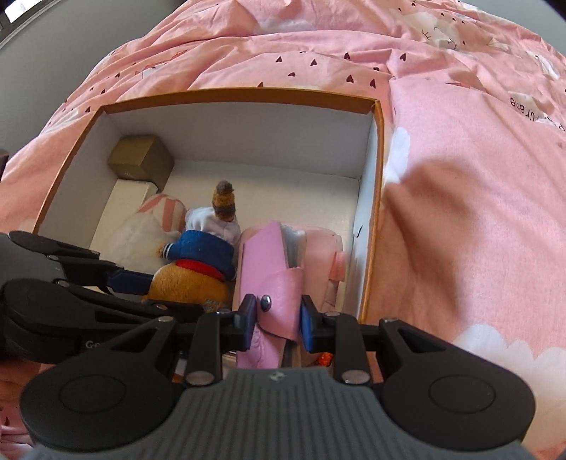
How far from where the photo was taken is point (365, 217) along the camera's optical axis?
195 mm

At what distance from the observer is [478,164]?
16.9 cm

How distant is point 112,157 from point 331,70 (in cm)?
30.0

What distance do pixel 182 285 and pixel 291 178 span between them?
0.166 m

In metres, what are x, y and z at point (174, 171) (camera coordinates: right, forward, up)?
(-0.135, 0.313, 0.085)

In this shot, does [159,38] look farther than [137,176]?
Yes

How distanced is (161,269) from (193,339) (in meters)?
0.142

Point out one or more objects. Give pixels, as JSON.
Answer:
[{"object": "pink pouch", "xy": [325, 255]}]

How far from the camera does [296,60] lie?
323mm

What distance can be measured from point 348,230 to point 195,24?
1.888 ft

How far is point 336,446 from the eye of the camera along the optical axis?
0.120ft

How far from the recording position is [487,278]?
0.132m

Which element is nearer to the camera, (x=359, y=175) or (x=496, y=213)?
(x=496, y=213)

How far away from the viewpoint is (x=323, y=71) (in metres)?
0.298

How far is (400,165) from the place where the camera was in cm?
24.9

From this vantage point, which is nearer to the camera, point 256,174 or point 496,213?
point 496,213

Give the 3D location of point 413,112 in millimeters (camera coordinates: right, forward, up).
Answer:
(141, 232, 133)

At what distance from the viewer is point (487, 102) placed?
0.188 meters
